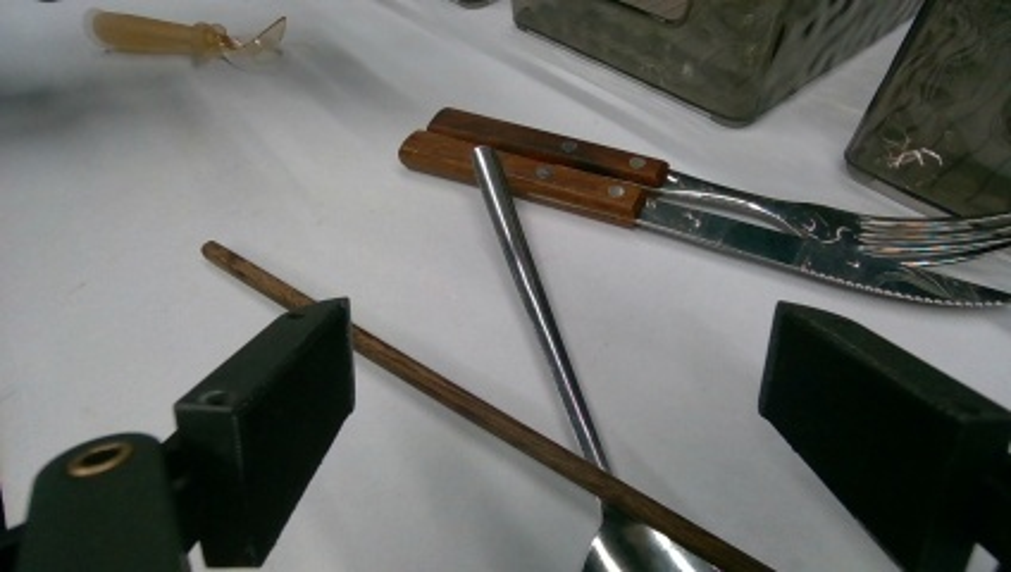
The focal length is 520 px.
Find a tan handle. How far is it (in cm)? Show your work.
Pixel: (559, 148)
Opposite edges: (435, 118), (664, 176)
Apparent size = sqrt((664 - 435)^2 + (176 - 118)^2) = 236 px
Physical size: about 9.5 cm
Distance from the camera = focal length * physical size / apparent size = 520 * 9.5 / 236 = 20.9 cm
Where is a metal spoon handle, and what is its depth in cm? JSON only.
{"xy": [492, 184], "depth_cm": 18.8}
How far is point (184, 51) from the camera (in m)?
0.30
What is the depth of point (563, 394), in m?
0.14
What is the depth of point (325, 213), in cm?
20.0
